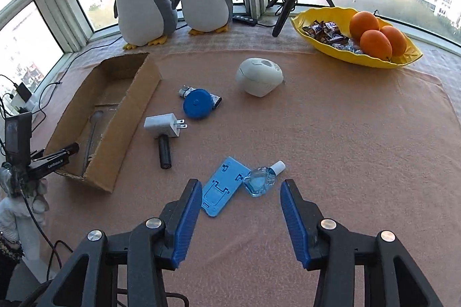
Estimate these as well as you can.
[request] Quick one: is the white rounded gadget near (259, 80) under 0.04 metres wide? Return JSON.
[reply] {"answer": false}
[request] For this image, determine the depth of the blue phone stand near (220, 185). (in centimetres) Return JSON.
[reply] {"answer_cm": 25.0}
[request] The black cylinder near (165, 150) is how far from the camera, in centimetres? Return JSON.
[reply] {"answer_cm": 28.1}
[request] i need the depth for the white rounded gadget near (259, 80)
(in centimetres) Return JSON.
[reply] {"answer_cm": 29.2}
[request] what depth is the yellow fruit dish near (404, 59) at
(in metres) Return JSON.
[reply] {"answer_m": 0.315}
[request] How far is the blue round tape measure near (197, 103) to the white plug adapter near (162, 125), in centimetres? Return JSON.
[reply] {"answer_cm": 6.6}
